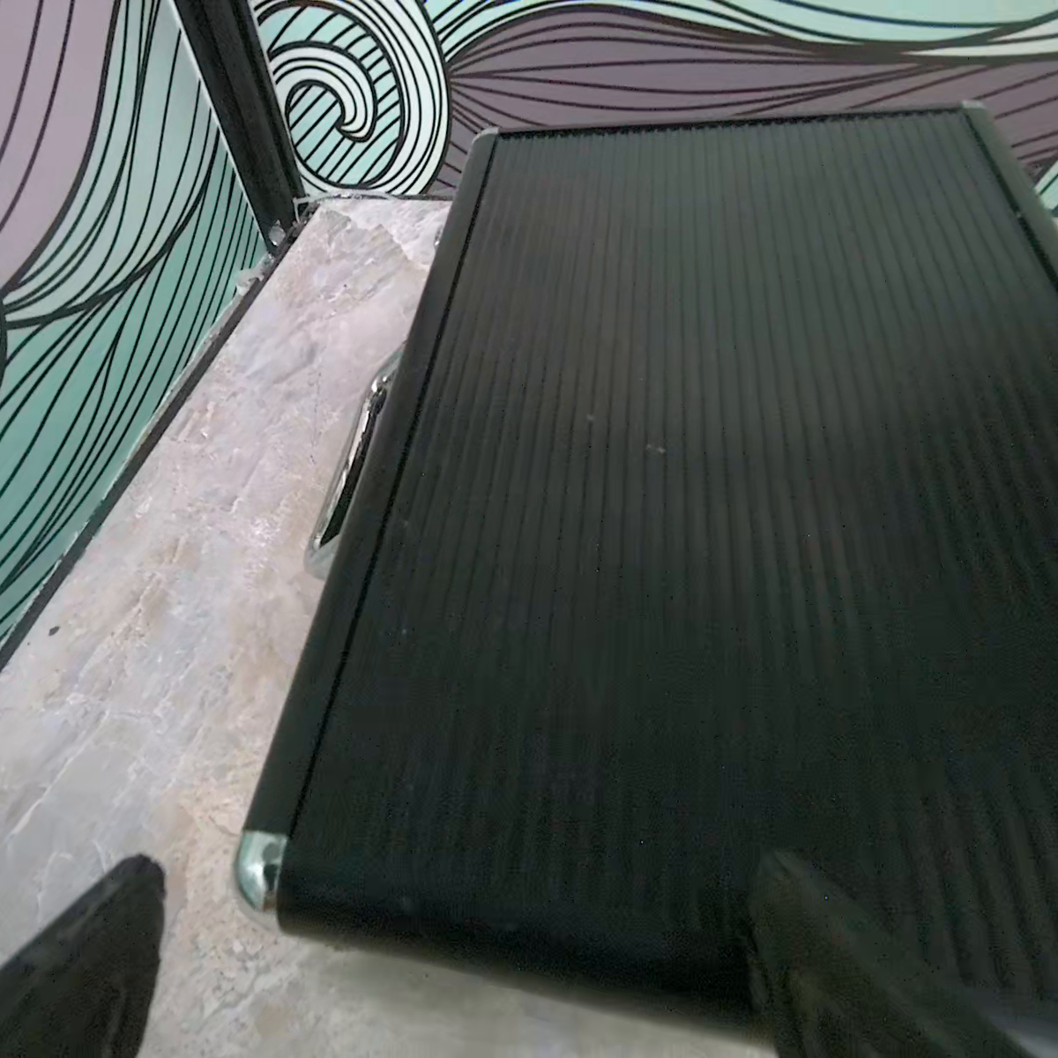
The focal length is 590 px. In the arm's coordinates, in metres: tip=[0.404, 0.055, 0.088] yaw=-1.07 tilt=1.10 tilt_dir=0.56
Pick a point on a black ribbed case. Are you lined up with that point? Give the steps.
Black ribbed case: at (763, 504)
Where the gripper would land if it went straight down: (468, 892)
Error right in the image ≈ 0.076 m
Error up in the image ≈ 0.077 m
Image right, in the arm's axes = (cos(yaw), sin(yaw)) = (cos(-1.07), sin(-1.07)) = (0.480, -0.877)
Image up, in the arm's axes = (-sin(yaw), cos(yaw)) = (0.877, 0.480)
Move = error right · image right + error up · image up = 0.076 · (0.480, -0.877) + 0.077 · (0.877, 0.480) = (0.104, -0.030) m
New position = tip + move = (0.404, 0.055) + (0.104, -0.030) = (0.508, 0.025) m
Distance to move = √(0.104² + (-0.030)²) = 0.108 m
Lined up (within 0.02 m)? 0.108 ≥ 0.02, so no
